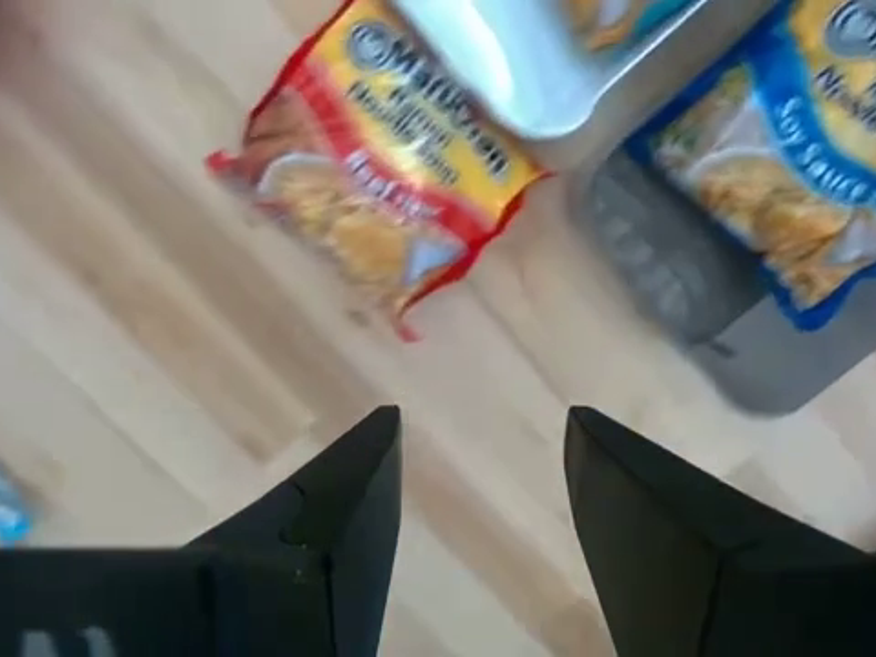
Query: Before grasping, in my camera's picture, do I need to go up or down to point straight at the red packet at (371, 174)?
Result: Camera frame says up.
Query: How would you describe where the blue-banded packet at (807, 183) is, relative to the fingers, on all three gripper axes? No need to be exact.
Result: 15 cm right, 3 cm up and 17 cm forward to reach the blue-banded packet at (807, 183).
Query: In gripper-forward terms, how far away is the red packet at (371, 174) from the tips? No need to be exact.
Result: The red packet at (371, 174): 19 cm.
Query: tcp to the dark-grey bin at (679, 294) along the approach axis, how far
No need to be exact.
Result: 21 cm or so.
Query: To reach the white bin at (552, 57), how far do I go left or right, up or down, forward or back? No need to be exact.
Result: The fingertips need to go 5 cm right, 8 cm up and 22 cm forward.
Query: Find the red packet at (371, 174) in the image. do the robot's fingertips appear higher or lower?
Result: In the image, the robot's fingertips appear lower than the red packet at (371, 174).
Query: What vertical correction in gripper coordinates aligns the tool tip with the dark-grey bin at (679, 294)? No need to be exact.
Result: The gripper's vertical error to the dark-grey bin at (679, 294), expressed in its own frame, is 4 cm down.
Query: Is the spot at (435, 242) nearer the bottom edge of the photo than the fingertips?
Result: No.
